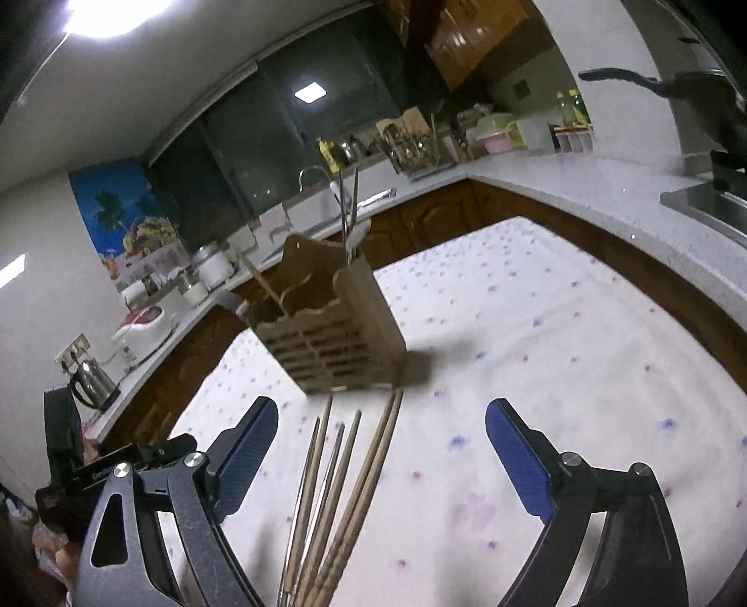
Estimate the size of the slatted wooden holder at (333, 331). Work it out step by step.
Physical span ≈ 18.6 cm
Opposite edges: (285, 241), (353, 387)
Span in the image = √((353 - 285)² + (387 - 241)²) = 161 px
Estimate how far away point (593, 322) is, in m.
0.23
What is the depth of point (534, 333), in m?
0.27
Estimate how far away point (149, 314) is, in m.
1.03
